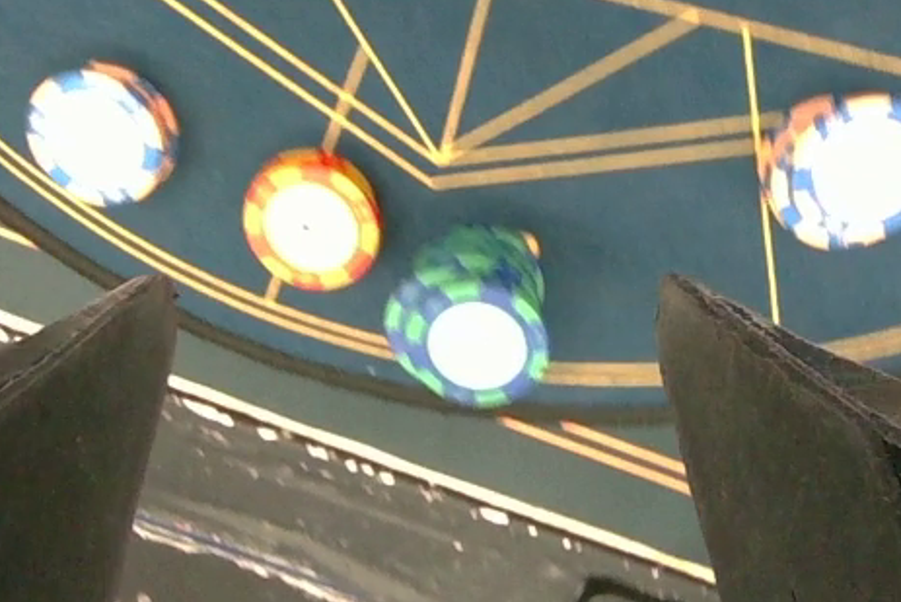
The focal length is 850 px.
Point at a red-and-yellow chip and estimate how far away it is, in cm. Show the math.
Location: (308, 209)
Edges: (312, 150), (312, 289)
Size in pixels = 289 - 150 = 139 px
Physical size ≈ 4.3 cm
Distance = focal length * physical size / size in pixels = 850 * 4.3 / 139 = 26.3 cm
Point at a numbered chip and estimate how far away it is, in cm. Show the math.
Location: (102, 131)
Edges: (48, 78), (157, 187)
Size in pixels = sqrt((157 - 48)^2 + (187 - 78)^2) = 154 px
Physical size ≈ 4.4 cm
Distance = focal length * physical size / size in pixels = 850 * 4.4 / 154 = 24.3 cm
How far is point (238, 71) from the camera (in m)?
0.253
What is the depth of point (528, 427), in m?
0.301
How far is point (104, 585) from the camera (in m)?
0.118
